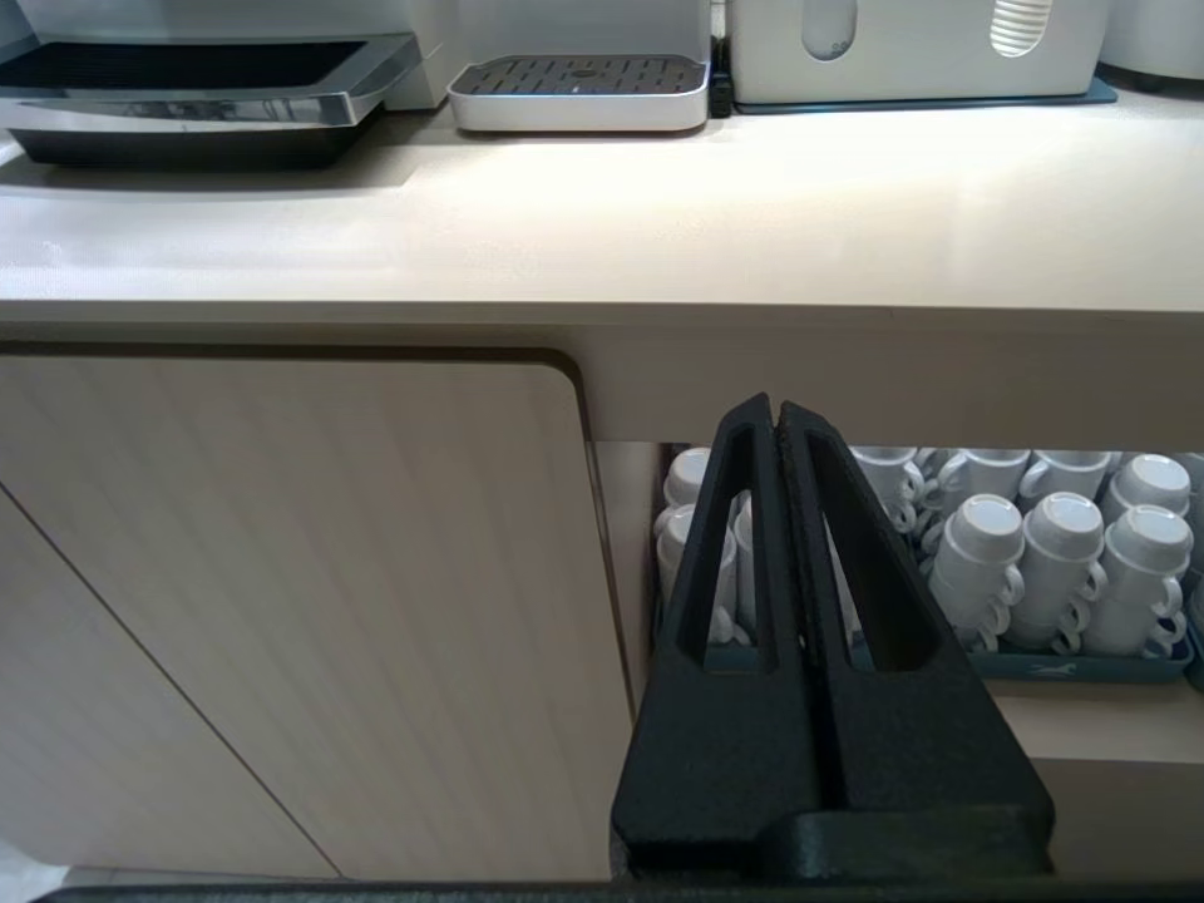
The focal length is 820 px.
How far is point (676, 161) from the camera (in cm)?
55.9
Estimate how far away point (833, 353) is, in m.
0.44
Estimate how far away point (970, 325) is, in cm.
42.2
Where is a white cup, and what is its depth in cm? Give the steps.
Position in the image: (1069, 472)
Edge pixels: (1020, 480), (1101, 480)
Apparent size = 1101 − 1020 = 81 px
Real size ≈ 7.7 cm
Distance = focal length × real size ÷ apparent size = 820 × 7.7 ÷ 81 = 78.0 cm
